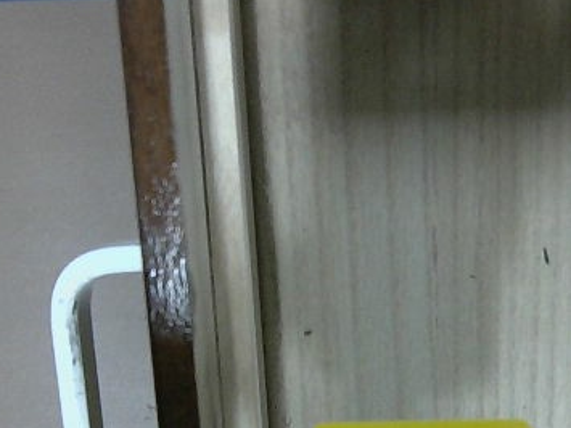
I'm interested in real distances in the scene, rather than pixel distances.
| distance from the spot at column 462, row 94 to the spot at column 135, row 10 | 10.3 cm |
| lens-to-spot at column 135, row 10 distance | 15.1 cm |
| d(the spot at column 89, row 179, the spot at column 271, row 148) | 17.2 cm |
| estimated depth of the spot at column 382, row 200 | 22.2 cm |
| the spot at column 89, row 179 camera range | 36.8 cm |
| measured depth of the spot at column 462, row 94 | 21.7 cm |
